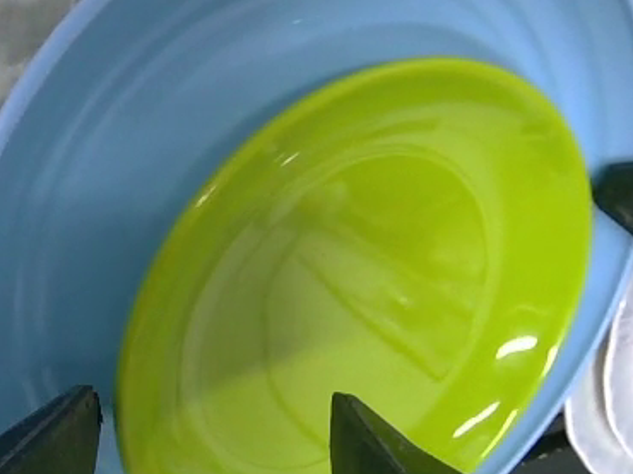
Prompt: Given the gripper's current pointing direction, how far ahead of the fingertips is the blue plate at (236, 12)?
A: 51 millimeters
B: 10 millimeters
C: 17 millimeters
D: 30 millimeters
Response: A

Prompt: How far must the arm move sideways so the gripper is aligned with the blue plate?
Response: 4 millimeters to the right

